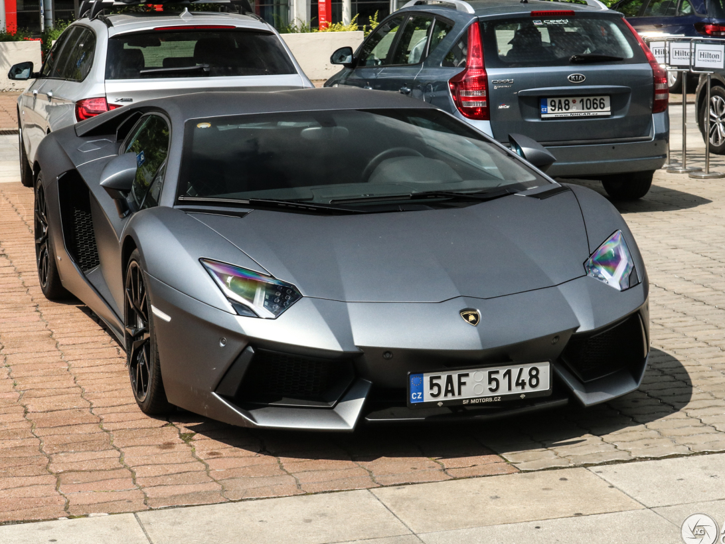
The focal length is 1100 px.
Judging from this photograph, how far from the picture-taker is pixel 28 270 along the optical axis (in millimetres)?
7516

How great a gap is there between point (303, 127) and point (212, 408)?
5.01 ft

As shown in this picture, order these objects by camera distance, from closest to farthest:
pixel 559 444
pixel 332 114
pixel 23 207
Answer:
pixel 559 444 < pixel 332 114 < pixel 23 207

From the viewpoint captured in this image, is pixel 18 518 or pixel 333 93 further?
pixel 333 93

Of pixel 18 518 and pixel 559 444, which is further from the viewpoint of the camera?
pixel 559 444

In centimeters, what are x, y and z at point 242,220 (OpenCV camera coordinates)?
(-49, -21, 448)

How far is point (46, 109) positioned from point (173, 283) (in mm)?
5258

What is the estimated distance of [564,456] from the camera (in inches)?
165

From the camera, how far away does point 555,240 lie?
178 inches

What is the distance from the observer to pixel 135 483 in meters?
3.98

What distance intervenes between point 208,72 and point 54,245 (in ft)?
7.87

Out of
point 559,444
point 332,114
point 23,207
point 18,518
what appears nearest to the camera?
point 18,518

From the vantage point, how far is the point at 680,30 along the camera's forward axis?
1878cm

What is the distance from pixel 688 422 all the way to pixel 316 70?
21.0m

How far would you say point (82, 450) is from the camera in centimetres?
432

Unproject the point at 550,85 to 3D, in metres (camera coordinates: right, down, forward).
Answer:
(1.50, -1.49, 8.80)

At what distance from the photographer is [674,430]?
14.7ft

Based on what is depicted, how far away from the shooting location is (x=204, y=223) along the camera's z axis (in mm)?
4464

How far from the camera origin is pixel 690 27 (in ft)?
61.1

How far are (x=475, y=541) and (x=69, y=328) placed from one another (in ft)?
11.1

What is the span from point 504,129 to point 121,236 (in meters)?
4.50

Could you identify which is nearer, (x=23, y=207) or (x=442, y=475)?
(x=442, y=475)

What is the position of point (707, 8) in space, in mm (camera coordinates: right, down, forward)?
(5796, -4418, 18506)
